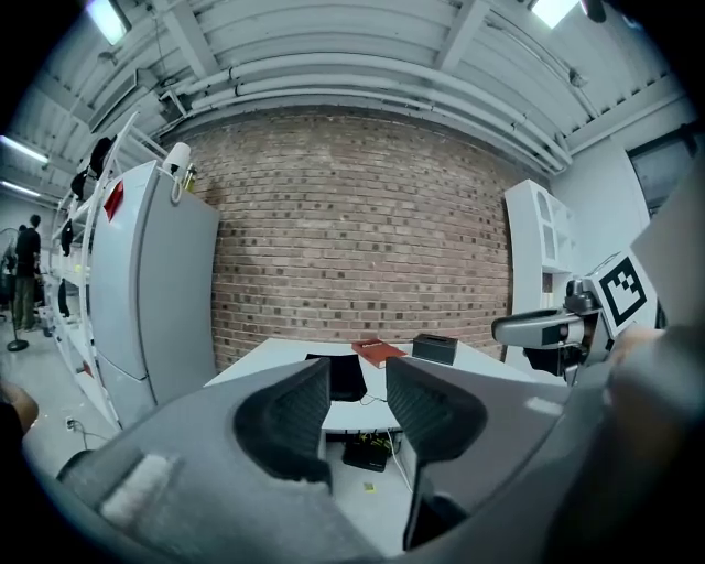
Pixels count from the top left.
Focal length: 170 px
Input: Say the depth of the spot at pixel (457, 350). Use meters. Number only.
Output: 0.798
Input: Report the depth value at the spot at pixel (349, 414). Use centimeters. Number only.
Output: 37.6
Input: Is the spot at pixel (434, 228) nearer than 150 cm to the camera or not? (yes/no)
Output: yes
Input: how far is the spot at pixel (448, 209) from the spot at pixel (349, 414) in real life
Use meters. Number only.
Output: 1.257
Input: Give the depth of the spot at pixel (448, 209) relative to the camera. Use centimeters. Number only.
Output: 102.3
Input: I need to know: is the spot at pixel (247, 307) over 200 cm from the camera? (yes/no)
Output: no
